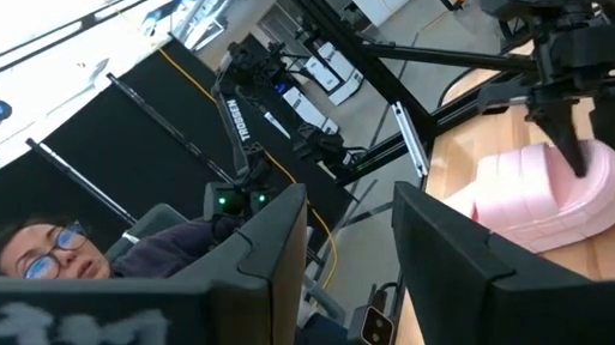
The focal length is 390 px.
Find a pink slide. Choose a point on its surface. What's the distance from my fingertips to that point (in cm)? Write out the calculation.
Where the fingertips would meet: pixel (349, 200), depth ≈ 10.9 cm
Pink slide: pixel (544, 207), depth ≈ 35.1 cm
Forward = object depth - fingertip depth = 35.1 - 10.9 = 24.2 cm
Right of the fingertips ≈ 20.3 cm
Down from the fingertips ≈ 4.9 cm
Distance = √(forward² + right² + down²) = √(24.2² + 20.3² + 4.9²) = 32.0 cm
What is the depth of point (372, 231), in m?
2.36
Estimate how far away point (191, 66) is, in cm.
257.1
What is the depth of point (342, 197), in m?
2.86
